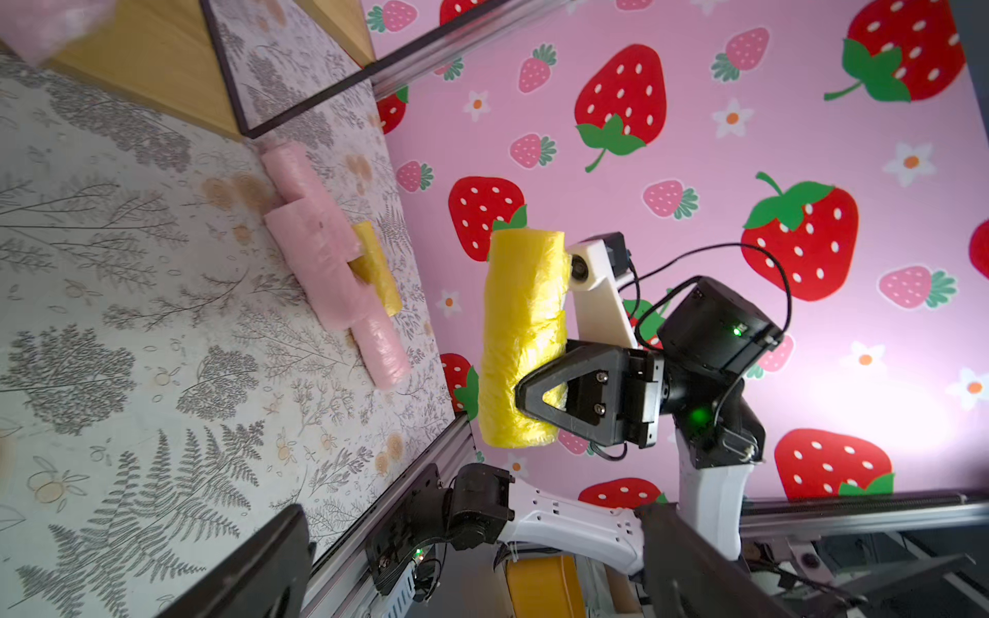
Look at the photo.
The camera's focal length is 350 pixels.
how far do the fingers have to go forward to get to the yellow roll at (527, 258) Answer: Roughly 13.8 cm
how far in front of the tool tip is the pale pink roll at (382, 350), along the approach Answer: Roughly 33.9 cm
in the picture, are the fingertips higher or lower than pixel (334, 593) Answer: Higher
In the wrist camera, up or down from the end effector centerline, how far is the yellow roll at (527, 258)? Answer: Up: 2.6 cm
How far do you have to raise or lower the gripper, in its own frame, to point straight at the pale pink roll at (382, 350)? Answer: Down: 15.8 cm
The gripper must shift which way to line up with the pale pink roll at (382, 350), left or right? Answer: Left
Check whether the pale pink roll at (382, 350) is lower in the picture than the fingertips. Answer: No
